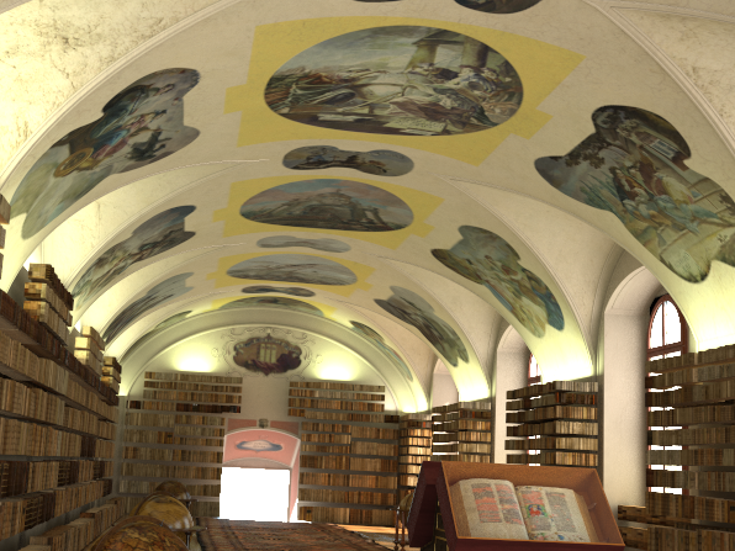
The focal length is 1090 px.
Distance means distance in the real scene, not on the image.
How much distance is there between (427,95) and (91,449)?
1452 centimetres

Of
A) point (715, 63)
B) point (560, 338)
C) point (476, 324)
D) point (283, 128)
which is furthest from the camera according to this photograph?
point (476, 324)

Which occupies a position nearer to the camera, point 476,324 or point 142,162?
point 142,162

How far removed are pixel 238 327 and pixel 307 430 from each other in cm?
444

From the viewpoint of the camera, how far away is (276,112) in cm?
1716

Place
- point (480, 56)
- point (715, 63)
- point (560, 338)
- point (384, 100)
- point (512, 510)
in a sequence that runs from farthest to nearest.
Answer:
point (560, 338), point (384, 100), point (480, 56), point (715, 63), point (512, 510)

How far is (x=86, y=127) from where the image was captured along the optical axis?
46.7 ft

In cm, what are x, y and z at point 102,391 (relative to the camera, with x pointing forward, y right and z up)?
(2915, -712, -312)

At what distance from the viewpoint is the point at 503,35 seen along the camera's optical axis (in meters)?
14.1

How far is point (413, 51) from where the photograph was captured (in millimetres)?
14881

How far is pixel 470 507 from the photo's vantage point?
8.17m

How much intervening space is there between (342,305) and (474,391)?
630cm

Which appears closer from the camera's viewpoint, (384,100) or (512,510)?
(512,510)

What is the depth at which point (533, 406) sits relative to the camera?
2374 centimetres

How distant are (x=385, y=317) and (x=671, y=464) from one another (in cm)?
2004

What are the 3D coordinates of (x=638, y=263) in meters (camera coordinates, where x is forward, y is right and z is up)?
(20.95, 5.11, 0.23)

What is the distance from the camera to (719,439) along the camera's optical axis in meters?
15.3

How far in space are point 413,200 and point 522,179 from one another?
3.74 m

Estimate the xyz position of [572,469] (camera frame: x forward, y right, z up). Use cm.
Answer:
(870, 161, -152)

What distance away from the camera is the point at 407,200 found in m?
22.4

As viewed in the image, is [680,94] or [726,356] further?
[726,356]

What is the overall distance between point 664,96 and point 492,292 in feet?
38.9

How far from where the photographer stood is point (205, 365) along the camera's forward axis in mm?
38629
